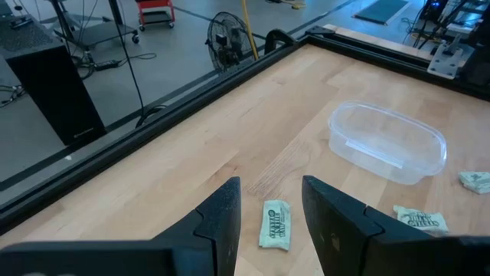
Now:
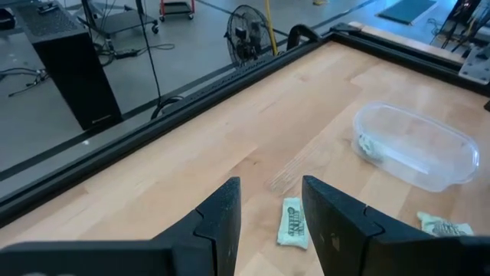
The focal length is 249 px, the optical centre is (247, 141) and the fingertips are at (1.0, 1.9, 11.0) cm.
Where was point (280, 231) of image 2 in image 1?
[262, 233]
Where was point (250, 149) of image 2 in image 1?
[231, 154]
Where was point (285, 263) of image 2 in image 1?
[266, 265]
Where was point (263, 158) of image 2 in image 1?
[244, 163]
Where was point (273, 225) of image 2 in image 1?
[255, 227]
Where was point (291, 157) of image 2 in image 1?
[271, 160]
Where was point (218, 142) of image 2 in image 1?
[199, 149]
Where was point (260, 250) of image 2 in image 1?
[242, 253]
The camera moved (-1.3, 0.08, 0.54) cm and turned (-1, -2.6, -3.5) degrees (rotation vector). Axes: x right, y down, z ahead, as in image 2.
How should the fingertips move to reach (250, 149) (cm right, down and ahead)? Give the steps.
In image 1: (231, 154)
Lens distortion: small
Without the rotation = (231, 154) rotated by (1, 2.6, 3.5) degrees = (242, 149)
Disparity in x = 242 - 250 = -8 px, too small to triangulate
Estimated depth ≈ 35.2 cm
Right of the camera = (x - centre x) · depth / focal length = (250 - 247) · 35.2 / 249 = 0.4 cm
Down from the camera = (y - centre y) · depth / focal length = (149 - 141) · 35.2 / 249 = 1.1 cm
From the fingertips = (right, down, depth) - fingertips = (0.4, 1.1, 35.2) - (1.0, 1.9, 11.0) = (-0.6, -0.8, 24.2) cm
Between the fingers? no
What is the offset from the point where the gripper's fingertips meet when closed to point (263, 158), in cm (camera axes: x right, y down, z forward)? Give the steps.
In image 1: (244, 163)
Lens distortion: small
Without the rotation = (244, 163) rotated by (1, 2.6, 3.5) degrees = (254, 159)
Disparity in x = 254 - 263 = -9 px, too small to triangulate
Estimated depth ≈ 34.1 cm
Right of the camera = (x - centre x) · depth / focal length = (263 - 247) · 34.1 / 249 = 2.2 cm
Down from the camera = (y - centre y) · depth / focal length = (158 - 141) · 34.1 / 249 = 2.3 cm
From the fingertips = (right, down, depth) - fingertips = (2.2, 2.3, 34.1) - (1.0, 1.9, 11.0) = (1.2, 0.4, 23.1) cm
Between the fingers? no
